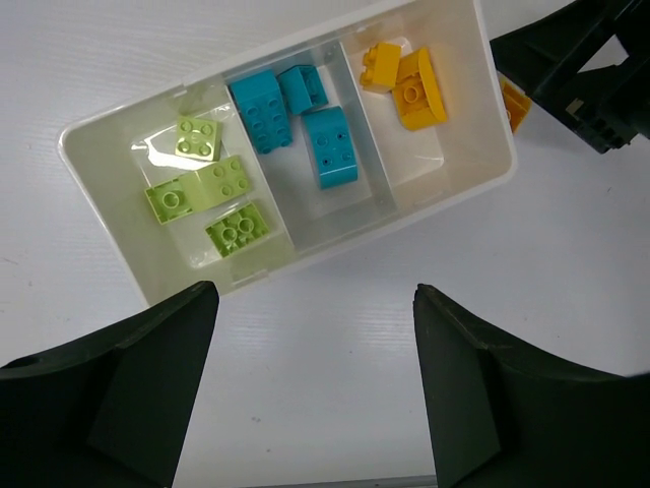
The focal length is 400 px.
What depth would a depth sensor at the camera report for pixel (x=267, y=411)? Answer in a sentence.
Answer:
The camera is 409 mm from pixel (x=267, y=411).
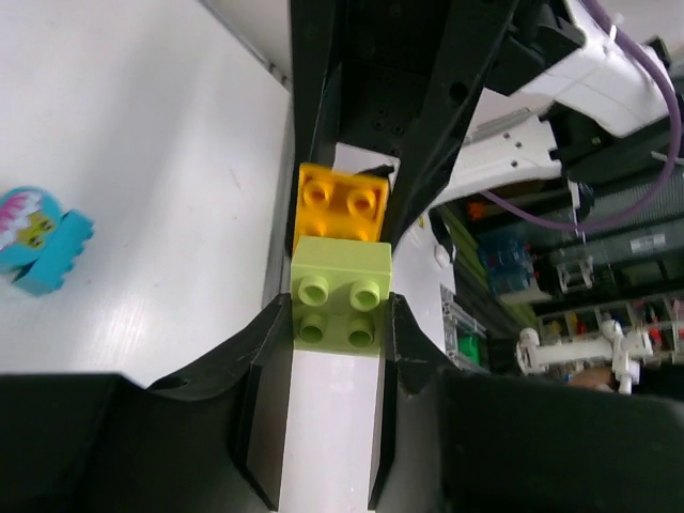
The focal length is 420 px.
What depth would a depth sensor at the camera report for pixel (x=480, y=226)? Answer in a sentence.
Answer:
The camera is 4946 mm from pixel (x=480, y=226).
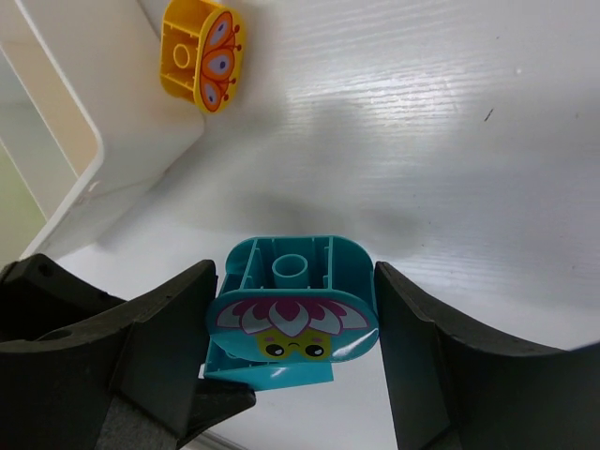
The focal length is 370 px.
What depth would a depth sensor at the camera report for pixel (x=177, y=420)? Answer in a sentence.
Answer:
The camera is 106 mm from pixel (x=177, y=420).
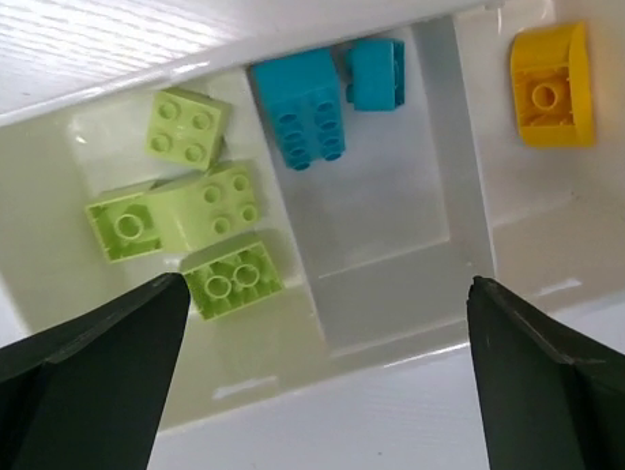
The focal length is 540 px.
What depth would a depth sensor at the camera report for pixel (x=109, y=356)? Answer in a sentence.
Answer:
The camera is 103 mm from pixel (x=109, y=356).
